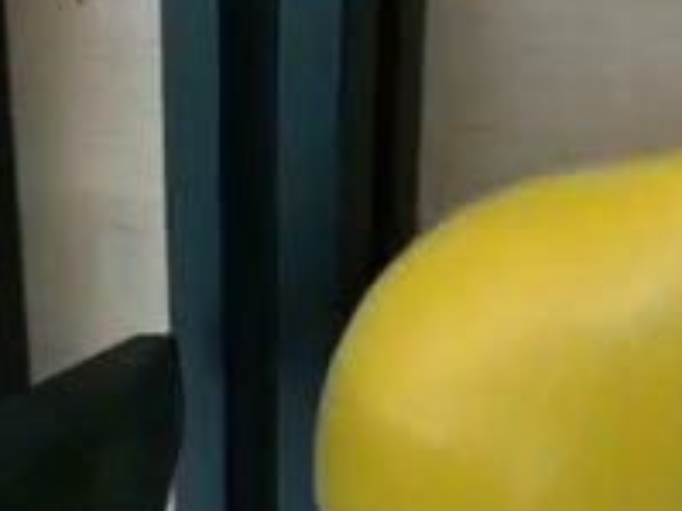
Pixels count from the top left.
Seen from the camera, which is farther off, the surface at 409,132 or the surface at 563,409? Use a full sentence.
In this photo, of the surface at 409,132 and the surface at 563,409, the more distant one is the surface at 409,132.
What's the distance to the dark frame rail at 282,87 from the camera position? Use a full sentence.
The z-distance from the camera to the dark frame rail at 282,87 is 10.4 cm.
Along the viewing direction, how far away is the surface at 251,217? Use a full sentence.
The depth of the surface at 251,217 is 11.7 cm.
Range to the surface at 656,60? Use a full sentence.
From the viewpoint of this photo, the surface at 656,60 is 9.9 cm away.
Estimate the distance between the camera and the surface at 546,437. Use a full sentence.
In this image, the depth of the surface at 546,437 is roughly 7.4 cm.
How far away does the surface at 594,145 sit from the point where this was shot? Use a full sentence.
The depth of the surface at 594,145 is 10.4 cm.
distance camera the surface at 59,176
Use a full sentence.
The estimated depth of the surface at 59,176 from the camera is 13.5 cm.
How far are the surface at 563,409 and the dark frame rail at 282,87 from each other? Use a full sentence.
The surface at 563,409 and the dark frame rail at 282,87 are 4.5 cm apart.
